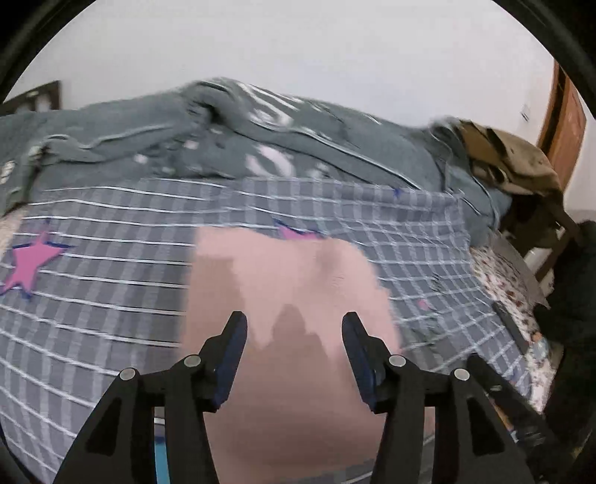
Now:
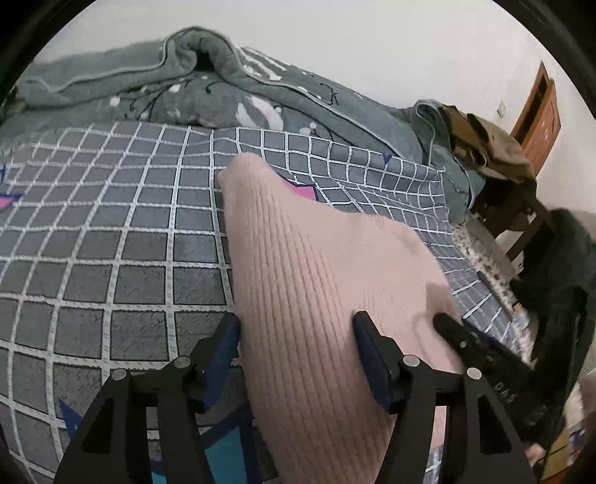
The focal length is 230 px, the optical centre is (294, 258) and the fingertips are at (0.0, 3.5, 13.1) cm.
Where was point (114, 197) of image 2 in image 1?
[144, 254]
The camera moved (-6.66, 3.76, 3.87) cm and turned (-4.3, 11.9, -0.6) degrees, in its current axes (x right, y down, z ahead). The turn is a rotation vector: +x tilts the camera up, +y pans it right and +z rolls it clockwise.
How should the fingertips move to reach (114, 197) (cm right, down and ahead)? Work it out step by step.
Match in image 1: (144, 254)
Lens distortion: too large to triangulate
Depth by eye ≈ 17.2 cm
Right of the camera ≈ -18.2 cm
Down from the camera ≈ -6.2 cm
From the fingertips = (right, down, depth) − fingertips = (-18.2, -6.2, 17.2) − (0.0, 3.5, 13.1) = (-18.2, -9.7, 4.1) cm
Between the fingers? no
